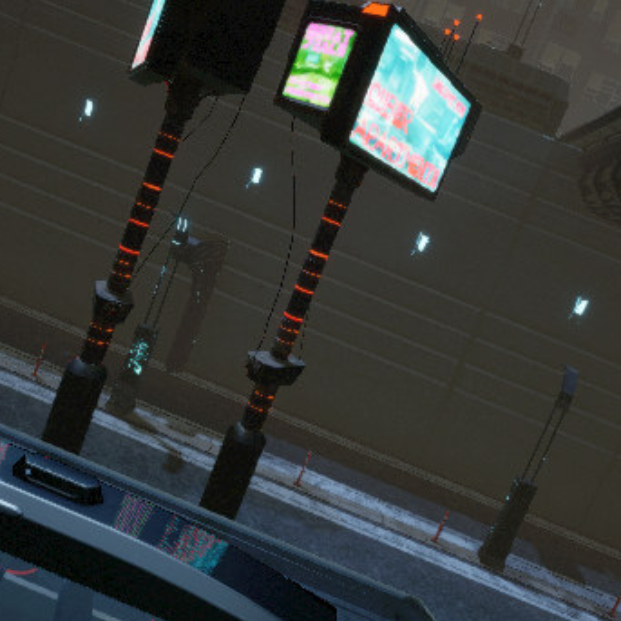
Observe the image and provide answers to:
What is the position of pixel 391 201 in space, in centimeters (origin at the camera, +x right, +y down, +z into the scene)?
(278, -367, 1913)

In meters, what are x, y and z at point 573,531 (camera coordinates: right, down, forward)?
(9.15, 7.62, 19.77)

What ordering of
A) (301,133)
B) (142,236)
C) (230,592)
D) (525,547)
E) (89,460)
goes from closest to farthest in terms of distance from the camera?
1. (230,592)
2. (142,236)
3. (89,460)
4. (525,547)
5. (301,133)

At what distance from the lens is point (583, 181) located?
675 inches

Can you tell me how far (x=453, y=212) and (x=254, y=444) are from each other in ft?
43.0

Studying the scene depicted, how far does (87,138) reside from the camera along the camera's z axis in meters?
20.2

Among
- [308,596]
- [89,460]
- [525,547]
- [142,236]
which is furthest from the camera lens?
[525,547]

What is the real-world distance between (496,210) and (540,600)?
11.4m

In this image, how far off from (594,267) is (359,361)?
8.38 metres

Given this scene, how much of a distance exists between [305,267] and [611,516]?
58.0 ft

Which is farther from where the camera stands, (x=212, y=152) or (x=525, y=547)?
(x=212, y=152)

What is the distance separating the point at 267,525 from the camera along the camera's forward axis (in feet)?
44.2

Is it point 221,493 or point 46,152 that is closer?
point 221,493

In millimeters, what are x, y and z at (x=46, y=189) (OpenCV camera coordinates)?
(-9041, -4235, 20541)

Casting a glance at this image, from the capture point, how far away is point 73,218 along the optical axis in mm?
20465

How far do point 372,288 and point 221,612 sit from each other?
54.5 ft

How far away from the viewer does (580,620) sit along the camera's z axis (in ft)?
47.2

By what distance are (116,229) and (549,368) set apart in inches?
609

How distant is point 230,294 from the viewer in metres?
20.3

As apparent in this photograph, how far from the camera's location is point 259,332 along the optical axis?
2015cm

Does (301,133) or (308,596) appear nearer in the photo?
(308,596)

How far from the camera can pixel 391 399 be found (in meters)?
20.1

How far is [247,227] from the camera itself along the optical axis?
64.6 feet
